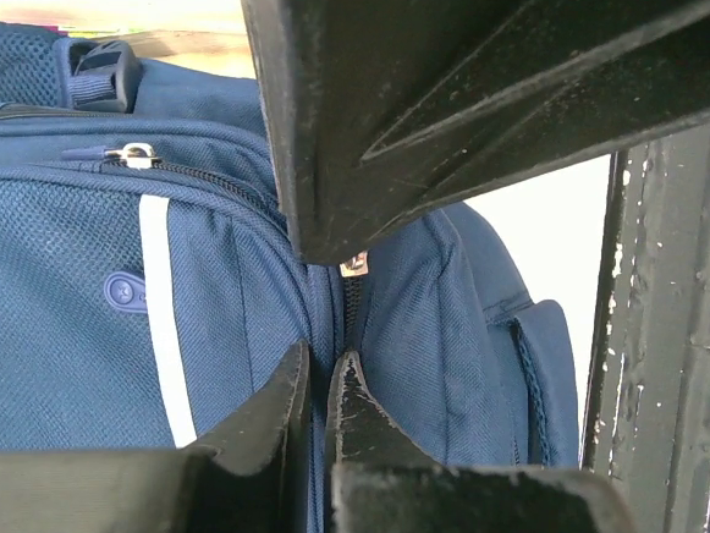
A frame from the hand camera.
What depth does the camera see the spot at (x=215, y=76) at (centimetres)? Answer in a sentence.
The spot at (x=215, y=76) is at a depth of 20.4 cm.
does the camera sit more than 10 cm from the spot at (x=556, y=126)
Nope.
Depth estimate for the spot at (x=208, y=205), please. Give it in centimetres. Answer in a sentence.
Seen from the camera, the spot at (x=208, y=205) lies at a depth of 14.4 cm.
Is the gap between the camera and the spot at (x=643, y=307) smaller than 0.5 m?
Yep.
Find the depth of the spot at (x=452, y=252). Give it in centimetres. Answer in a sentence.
Measured from the camera, the spot at (x=452, y=252) is 15.2 cm away.
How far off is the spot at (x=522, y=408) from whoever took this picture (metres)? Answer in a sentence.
The spot at (x=522, y=408) has a depth from the camera of 0.162 m.
